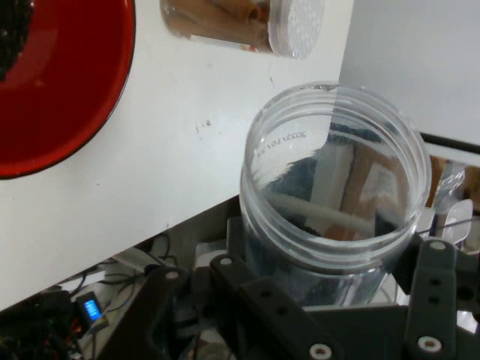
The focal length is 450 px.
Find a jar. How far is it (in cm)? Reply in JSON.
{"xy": [282, 28], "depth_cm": 32.8}
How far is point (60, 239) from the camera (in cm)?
35.2
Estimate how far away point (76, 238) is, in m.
0.37
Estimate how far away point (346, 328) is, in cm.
10.9
